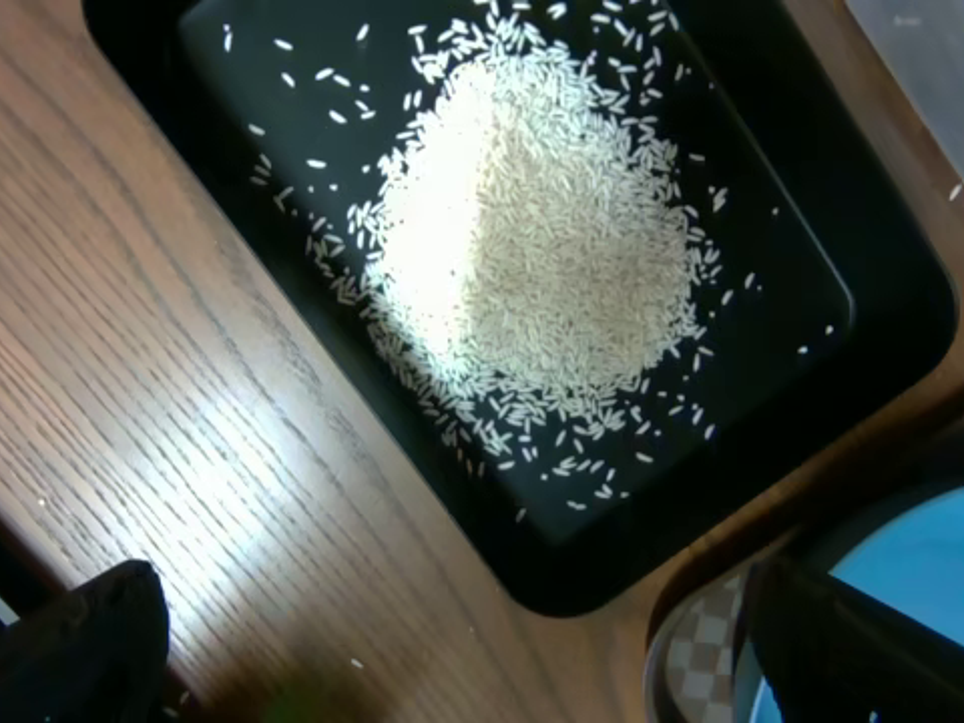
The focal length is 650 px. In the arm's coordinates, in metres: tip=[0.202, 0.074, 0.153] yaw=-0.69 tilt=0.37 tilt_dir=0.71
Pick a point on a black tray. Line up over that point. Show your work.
Black tray: pixel (846, 298)
Spot straight below the gripper: (422, 412)
Gap right in the picture ≈ 0.170 m
Gap up in the picture ≈ 0.047 m
Picture right, in the arm's axes = (cos(yaw), sin(yaw)) = (cos(-0.69), sin(-0.69)) = (0.771, -0.637)
Picture up, in the arm's axes = (-sin(yaw), cos(yaw)) = (0.637, 0.771)
Move = gap right · picture right + gap up · picture up = 0.170 · (0.771, -0.637) + 0.047 · (0.637, 0.771) = (0.161, -0.072) m
Goal = tip + move = (0.202, 0.074) + (0.161, -0.072) = (0.363, 0.002) m
Length of the move = √(0.161² + (-0.072)²) = 0.176 m
Lined up before the move (within 0.02 m)? 0.176 ≥ 0.02, so no
